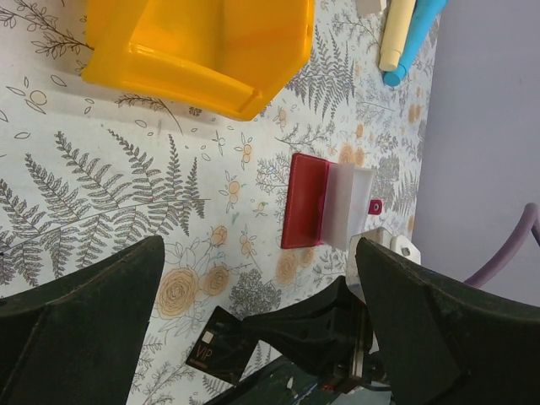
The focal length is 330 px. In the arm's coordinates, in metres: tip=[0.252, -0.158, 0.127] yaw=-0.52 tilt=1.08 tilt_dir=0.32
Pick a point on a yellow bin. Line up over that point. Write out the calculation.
Yellow bin: at (222, 56)
Going straight down, the gripper lands at: (128, 215)
Offset right in the picture ≈ 0.078 m
Offset up in the picture ≈ 0.114 m
Picture right, in the arm's axes = (cos(yaw), sin(yaw)) = (cos(-0.52), sin(-0.52)) = (0.868, -0.497)
Picture up, in the arm's axes = (-sin(yaw), cos(yaw)) = (0.497, 0.868)
Move = offset right × picture right + offset up × picture up = 0.078 × (0.868, -0.497) + 0.114 × (0.497, 0.868) = (0.124, 0.060) m
Goal = tip + move = (0.252, -0.158) + (0.124, 0.060) = (0.376, -0.098) m
Length of the move = √(0.124² + 0.060²) = 0.138 m
Lined up before moving (within 0.02 m)? 0.138 ≥ 0.02, so no
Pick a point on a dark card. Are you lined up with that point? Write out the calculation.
Dark card: at (222, 352)
Going straight down, the gripper lands at: (128, 215)
Offset right in the picture ≈ 0.085 m
Offset up in the picture ≈ -0.143 m
Picture right, in the arm's axes = (cos(yaw), sin(yaw)) = (cos(-0.52), sin(-0.52)) = (0.868, -0.497)
Picture up, in the arm's axes = (-sin(yaw), cos(yaw)) = (0.497, 0.868)
Move = offset right × picture right + offset up × picture up = 0.085 × (0.868, -0.497) + (-0.143) × (0.497, 0.868) = (0.003, -0.166) m
Goal = tip + move = (0.252, -0.158) + (0.003, -0.166) = (0.255, -0.324) m
Length of the move = √(0.003² + (-0.166)²) = 0.166 m
Lined up (within 0.02 m)? 0.166 ≥ 0.02, so no
